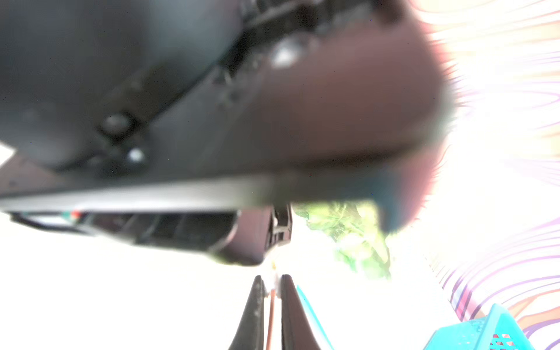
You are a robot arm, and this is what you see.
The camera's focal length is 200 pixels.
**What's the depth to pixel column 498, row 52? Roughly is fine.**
Around 15 inches.

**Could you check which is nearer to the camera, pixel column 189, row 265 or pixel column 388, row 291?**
Pixel column 189, row 265.

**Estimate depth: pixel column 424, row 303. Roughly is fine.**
Around 16 inches.

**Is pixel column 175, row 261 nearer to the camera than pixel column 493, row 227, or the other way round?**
Pixel column 175, row 261.

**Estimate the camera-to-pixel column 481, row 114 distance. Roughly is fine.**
Around 16 inches.

